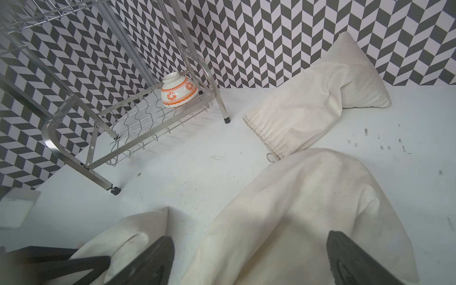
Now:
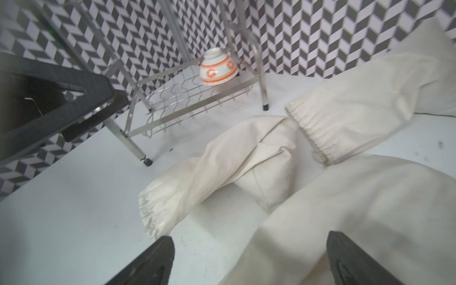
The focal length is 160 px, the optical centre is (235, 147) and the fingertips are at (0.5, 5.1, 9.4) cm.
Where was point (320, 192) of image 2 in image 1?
[256, 187]
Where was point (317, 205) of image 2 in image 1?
[253, 198]
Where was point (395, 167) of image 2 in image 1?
[311, 156]
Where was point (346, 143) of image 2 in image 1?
[293, 142]
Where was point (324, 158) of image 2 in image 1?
[277, 158]
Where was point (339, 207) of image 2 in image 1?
[268, 197]
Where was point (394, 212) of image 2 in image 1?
[313, 194]
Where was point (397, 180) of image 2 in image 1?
[315, 166]
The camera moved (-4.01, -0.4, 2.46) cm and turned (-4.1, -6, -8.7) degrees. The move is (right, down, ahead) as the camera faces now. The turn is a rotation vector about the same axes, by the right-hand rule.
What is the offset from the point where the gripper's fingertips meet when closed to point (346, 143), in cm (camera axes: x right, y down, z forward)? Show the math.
Match in image 1: (293, 142)
Lens distortion: small
Corrected for the turn = (293, 142) rotated by (4.1, 6, 8.7) degrees = (314, 141)
Shift in x = 314 - 346 = -32 px
Pixels from centre = 314 - 235 = 79 px
Depth = (focal length * move right - pixels from centre * move ahead) / shift = (160 * (-4.01) - 79 * 2.46) / (-32) = (-641.6 - 194.34) / (-32) = -835.94 / (-32) = 26.1 cm
Right of the camera = (x - centre x) * depth / focal length = (346 - 235) * 26.1 / 160 = 18.1 cm
Down from the camera = (y - centre y) * depth / focal length = (143 - 147) * 26.1 / 160 = -0.7 cm
Offset = (right, down, depth) - fingertips = (18.1, -0.7, 26.1) - (0.5, 5.1, 9.4) = (17.6, -5.8, 16.7) cm
Between the fingers? no
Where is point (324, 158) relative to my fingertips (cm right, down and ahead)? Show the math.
Match in image 1: (277, 158)
Lens distortion: small
Corrected for the turn = (277, 158) rotated by (4.1, 6, 8.7) degrees = (294, 154)
Shift in x = 294 - 324 = -30 px
Pixels from centre = 294 - 235 = 59 px
Depth = (focal length * move right - pixels from centre * move ahead) / shift = (160 * (-4.01) - 59 * 2.46) / (-30) = (-641.6 - 145.14) / (-30) = -786.74 / (-30) = 26.2 cm
Right of the camera = (x - centre x) * depth / focal length = (324 - 235) * 26.2 / 160 = 14.6 cm
Down from the camera = (y - centre y) * depth / focal length = (158 - 147) * 26.2 / 160 = 1.8 cm
Offset = (right, down, depth) - fingertips = (14.6, 1.8, 26.2) - (0.5, 5.1, 9.4) = (14.1, -3.3, 16.8) cm
Between the fingers? no
